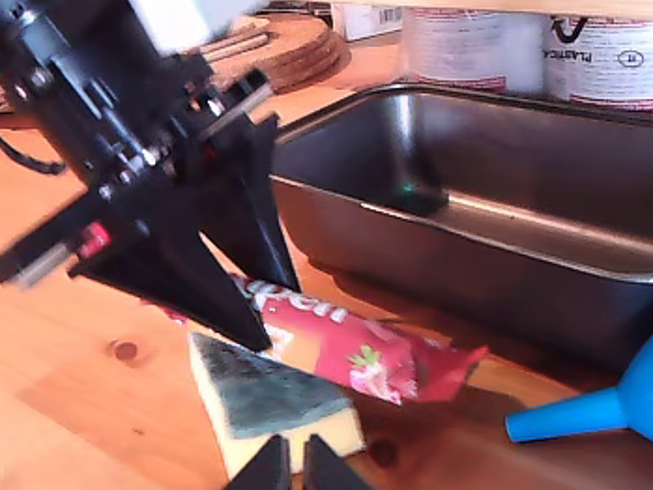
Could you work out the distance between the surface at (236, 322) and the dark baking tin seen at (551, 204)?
27.8 centimetres
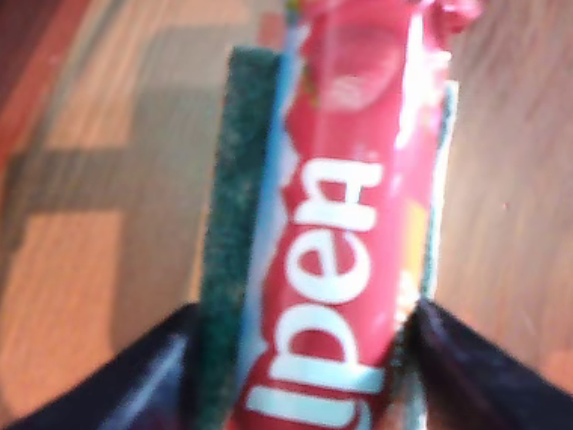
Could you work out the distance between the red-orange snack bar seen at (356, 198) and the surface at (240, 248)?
2.7 centimetres
